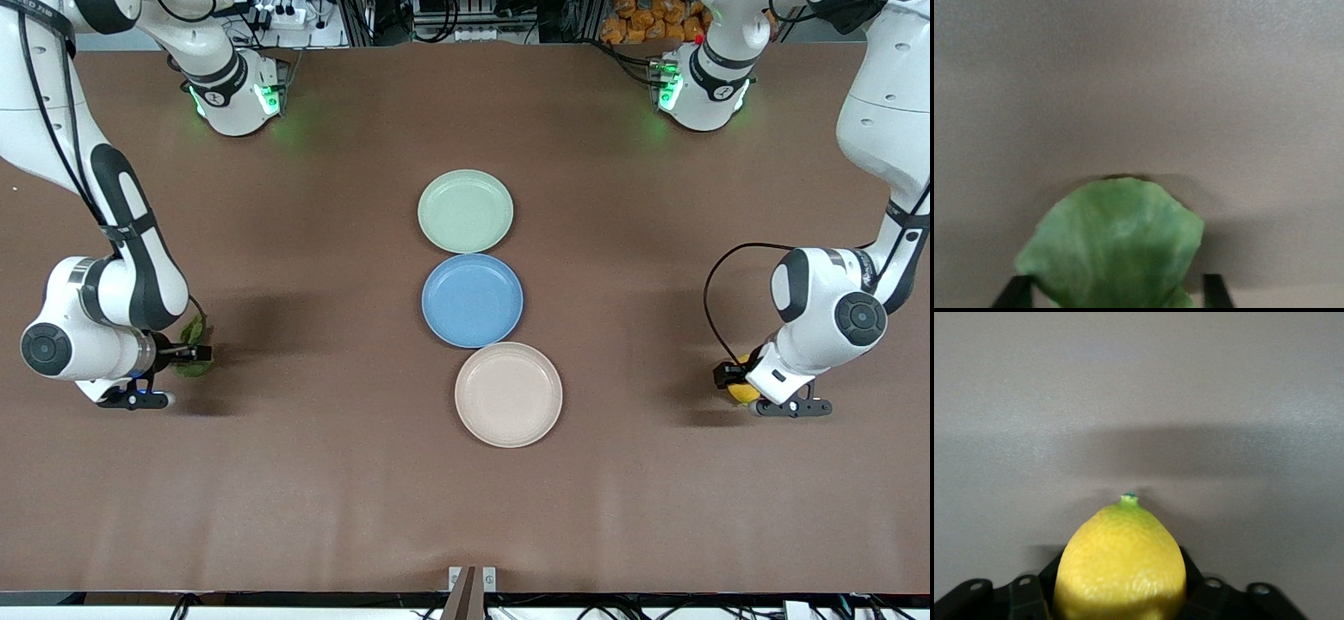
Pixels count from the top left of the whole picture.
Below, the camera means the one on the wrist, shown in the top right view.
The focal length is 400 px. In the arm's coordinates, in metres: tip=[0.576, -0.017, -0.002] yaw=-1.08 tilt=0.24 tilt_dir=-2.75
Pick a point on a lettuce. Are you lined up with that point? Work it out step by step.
Lettuce: pixel (1116, 271)
Spot straight below the gripper: (1117, 288)
Gap right in the image ≈ 0.003 m
Gap up in the image ≈ 0.029 m
Image right, in the arm's axes = (cos(yaw), sin(yaw)) = (cos(-1.08), sin(-1.08)) = (0.471, -0.882)
Image up, in the arm's axes = (-sin(yaw), cos(yaw)) = (0.882, 0.471)
Move = gap right × image right + gap up × image up = 0.003 × (0.471, -0.882) + 0.029 × (0.882, 0.471) = (0.027, 0.011) m
Goal = tip + move = (0.576, -0.017) + (0.027, 0.011) = (0.603, -0.006) m
Length of the move = √(0.027² + 0.011²) = 0.029 m
Lined up (within 0.02 m)? 0.029 ≥ 0.02, so no
